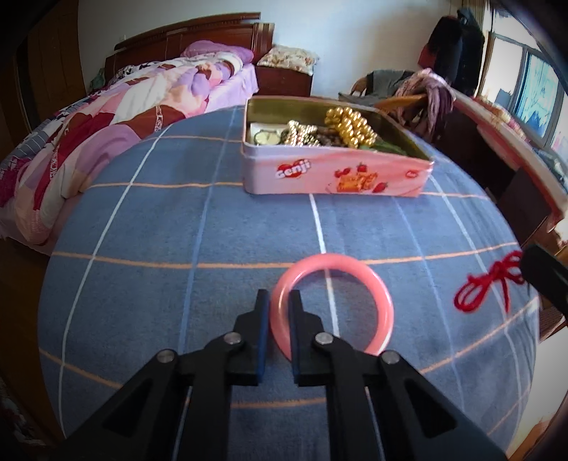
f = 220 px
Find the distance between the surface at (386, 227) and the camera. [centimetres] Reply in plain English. Around 17.5 centimeters.
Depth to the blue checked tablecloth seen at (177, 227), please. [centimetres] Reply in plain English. Somewhere near 15.9 centimeters.
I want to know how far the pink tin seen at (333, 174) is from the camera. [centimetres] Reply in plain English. Maybe 17.7 centimeters.
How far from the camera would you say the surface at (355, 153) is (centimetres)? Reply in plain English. Looks like 16.3 centimeters.
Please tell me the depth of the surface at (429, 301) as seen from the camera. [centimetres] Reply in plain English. I'd estimate 13.2 centimeters.
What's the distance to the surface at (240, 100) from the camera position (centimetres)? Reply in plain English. The camera is 123.5 centimeters from the surface at (240, 100).
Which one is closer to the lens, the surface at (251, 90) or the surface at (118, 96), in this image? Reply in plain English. The surface at (118, 96) is the nearer one.
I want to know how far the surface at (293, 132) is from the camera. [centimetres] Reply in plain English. Estimated at 21.6 centimeters.
